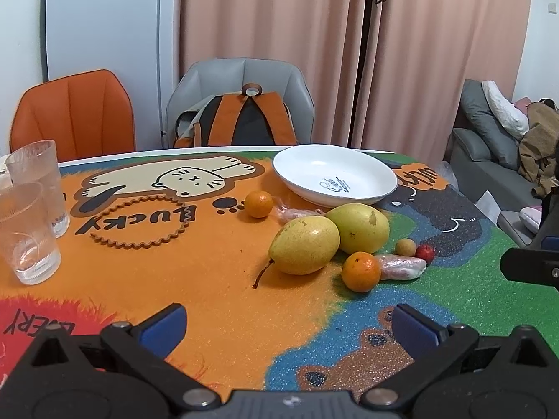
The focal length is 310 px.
(1) Looking through the camera, which side of the small orange located at x=360, y=273 does the smaller orange located at x=257, y=205 not sit on, right or left?
Solution: right
(2) If I poke the left side of the smaller orange located at x=257, y=205, as seen in the image, does it move closer to the small orange located at x=360, y=273?
Solution: yes
